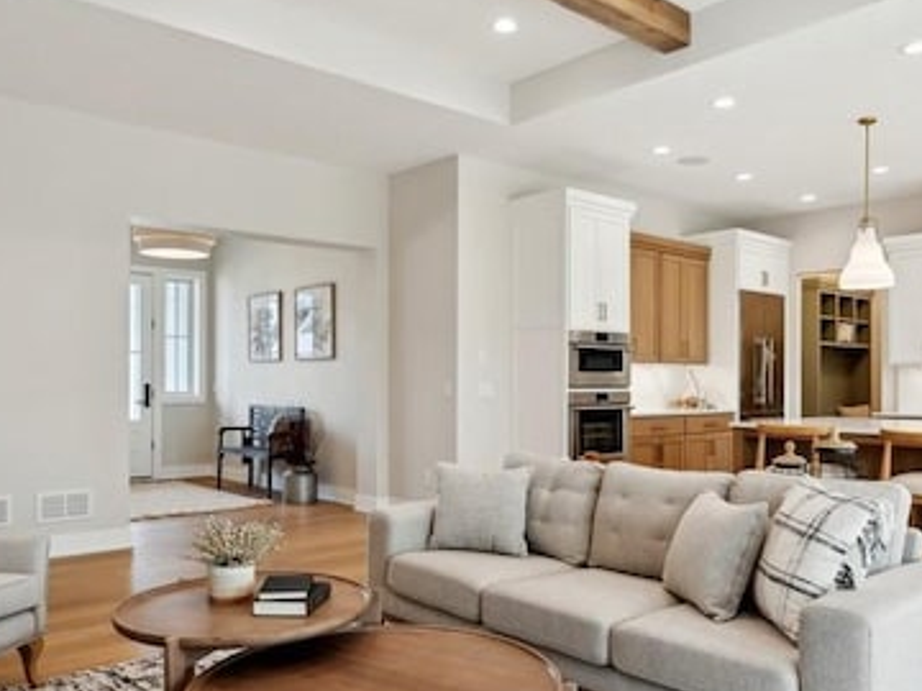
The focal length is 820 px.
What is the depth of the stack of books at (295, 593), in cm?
254.3
